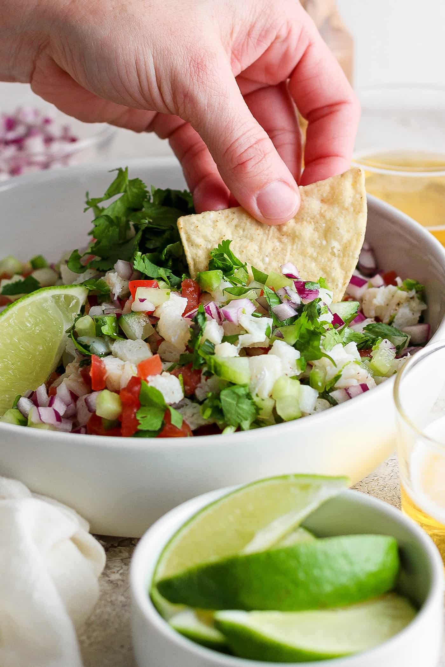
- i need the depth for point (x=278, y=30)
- 47.8 cm
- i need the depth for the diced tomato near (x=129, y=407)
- 36.5 cm
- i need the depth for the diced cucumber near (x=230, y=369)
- 36.5 cm
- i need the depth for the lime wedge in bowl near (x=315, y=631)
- 29.5 cm
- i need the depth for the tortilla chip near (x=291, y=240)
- 44.4 cm
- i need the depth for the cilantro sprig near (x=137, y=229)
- 47.0 cm
